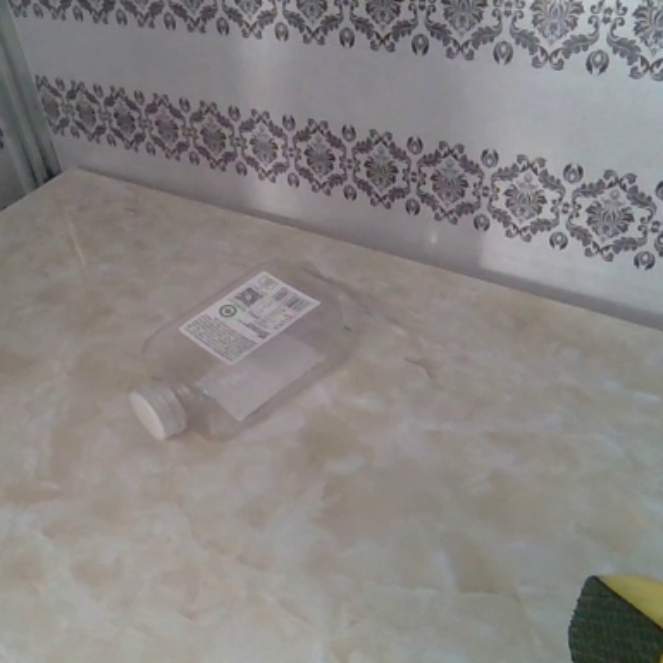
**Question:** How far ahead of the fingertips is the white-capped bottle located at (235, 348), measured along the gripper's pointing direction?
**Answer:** Something like 34 cm.

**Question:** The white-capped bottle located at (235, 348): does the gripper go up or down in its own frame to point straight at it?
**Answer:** You'd move down.

